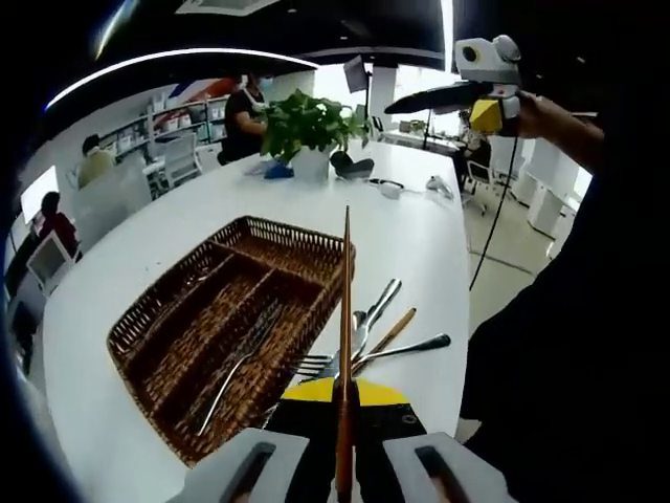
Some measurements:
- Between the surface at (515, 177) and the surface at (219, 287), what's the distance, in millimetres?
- 4900 millimetres.
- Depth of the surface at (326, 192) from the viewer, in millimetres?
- 633 millimetres.
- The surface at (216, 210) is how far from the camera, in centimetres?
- 54 centimetres.
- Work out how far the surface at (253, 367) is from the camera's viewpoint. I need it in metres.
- 0.23 metres.
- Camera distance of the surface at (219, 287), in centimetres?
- 30 centimetres.
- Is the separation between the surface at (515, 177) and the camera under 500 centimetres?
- Yep.
